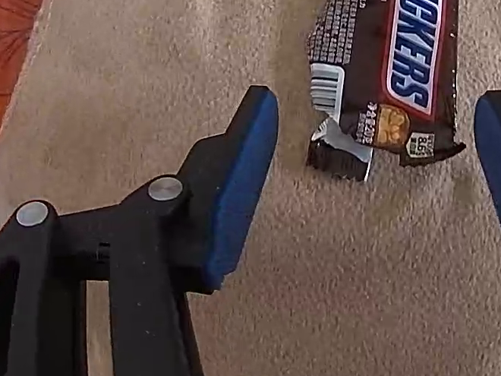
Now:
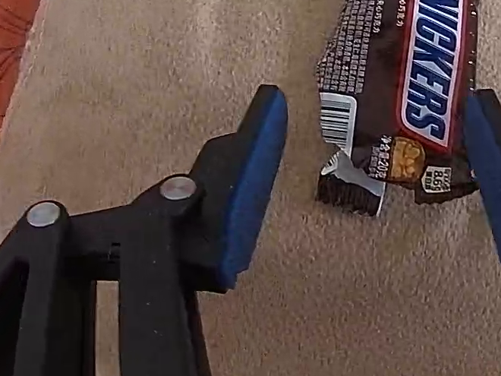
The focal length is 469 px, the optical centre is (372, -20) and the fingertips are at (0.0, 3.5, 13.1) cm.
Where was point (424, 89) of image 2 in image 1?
[408, 60]
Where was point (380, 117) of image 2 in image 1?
[366, 86]
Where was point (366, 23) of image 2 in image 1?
out of view
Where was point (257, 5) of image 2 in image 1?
out of view
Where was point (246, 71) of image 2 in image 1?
[241, 45]
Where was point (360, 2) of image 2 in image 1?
out of view
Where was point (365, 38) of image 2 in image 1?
[352, 13]
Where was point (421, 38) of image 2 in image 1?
[405, 12]
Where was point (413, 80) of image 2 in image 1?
[397, 51]
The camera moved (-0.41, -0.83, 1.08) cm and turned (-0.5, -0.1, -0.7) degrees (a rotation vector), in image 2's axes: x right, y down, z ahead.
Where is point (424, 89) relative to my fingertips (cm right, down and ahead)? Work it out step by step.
Same point in image 1: (408, 60)
Lens distortion: small
With the camera's turn undone = (408, 60) rotated by (0.5, 0.1, 0.7) degrees = (408, 56)
Disparity in y = 56 - 89 = -33 px
Pixels from centre = 56 - (-20) = 76 px
Depth = (focal length × move down - pixels from centre × move ahead) / disparity = (469 × (-0.83) - 76 × 1.08) / (-33) = (-389.27 - 82.08) / (-33) = -471.35 / (-33) = 14.3 cm
Right of the camera = (x - centre x) × depth / focal length = (424 - 372) × 14.3 / 469 = 1.6 cm
Down from the camera = (y - centre y) × depth / focal length = (89 - (-20)) × 14.3 / 469 = 3.3 cm
From the fingertips = (right, down, depth) - fingertips = (1.6, 3.3, 14.3) - (0.0, 3.5, 13.1) = (1.6, -0.2, 1.2) cm
Between the fingers? maybe
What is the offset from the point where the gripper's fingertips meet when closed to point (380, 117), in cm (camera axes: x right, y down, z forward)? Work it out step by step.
Same point in image 1: (366, 86)
Lens distortion: small
With the camera's turn undone = (366, 86) rotated by (0.5, 0.1, 0.7) degrees = (366, 82)
Disparity in y = 82 - 117 = -35 px
Pixels from centre = 82 - (-20) = 102 px
Depth = (focal length × move down - pixels from centre × move ahead) / disparity = (469 × (-0.83) - 102 × 1.08) / (-35) = (-389.27 - 110.16) / (-35) = -499.43 / (-35) = 14.3 cm
Right of the camera = (x - centre x) × depth / focal length = (380 - 372) × 14.3 / 469 = 0.2 cm
Down from the camera = (y - centre y) × depth / focal length = (117 - (-20)) × 14.3 / 469 = 4.2 cm
From the fingertips = (right, down, depth) - fingertips = (0.2, 4.2, 14.3) - (0.0, 3.5, 13.1) = (0.2, 0.7, 1.2) cm
Between the fingers? maybe
